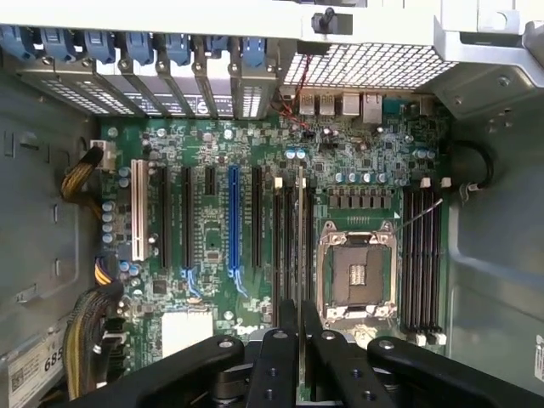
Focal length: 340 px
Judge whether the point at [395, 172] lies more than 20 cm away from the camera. Yes
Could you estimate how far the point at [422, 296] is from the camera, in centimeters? Approximately 32.3 cm
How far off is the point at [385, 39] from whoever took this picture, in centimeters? Approximately 15.8 cm
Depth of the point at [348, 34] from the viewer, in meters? Approximately 0.157 m
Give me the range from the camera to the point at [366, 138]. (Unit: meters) Approximately 0.313 m
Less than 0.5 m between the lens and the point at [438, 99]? Yes
